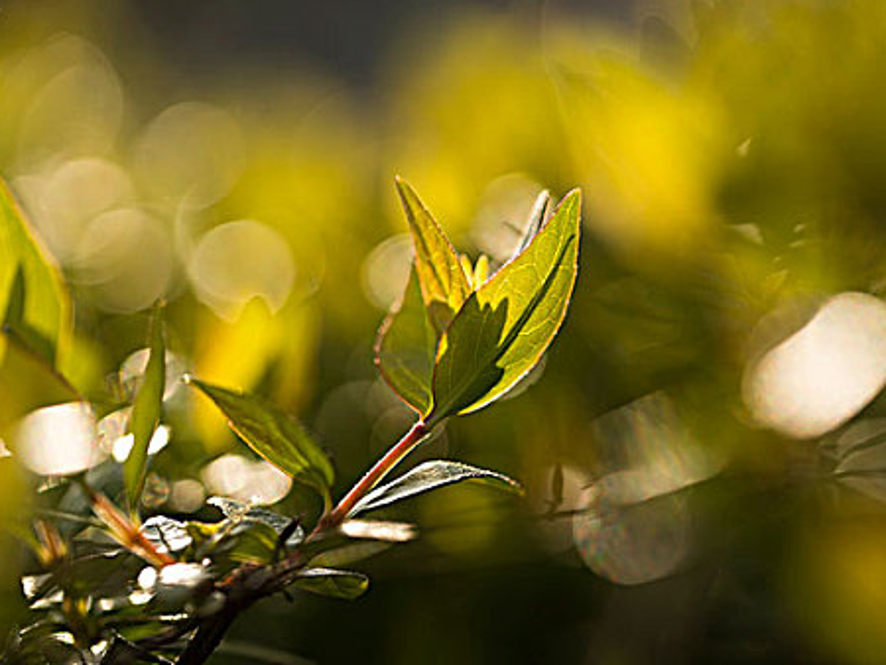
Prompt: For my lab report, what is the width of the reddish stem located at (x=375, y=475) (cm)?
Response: Approx. 0.2 cm

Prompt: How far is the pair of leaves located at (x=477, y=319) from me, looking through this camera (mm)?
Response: Approx. 207 mm

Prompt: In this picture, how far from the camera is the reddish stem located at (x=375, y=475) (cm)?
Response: Approx. 21.1 cm

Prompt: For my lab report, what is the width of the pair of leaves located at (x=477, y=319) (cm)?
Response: Approx. 2.8 cm

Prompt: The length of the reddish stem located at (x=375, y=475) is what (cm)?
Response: Approx. 2.0 cm

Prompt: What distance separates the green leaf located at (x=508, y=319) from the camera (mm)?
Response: Approx. 208 mm

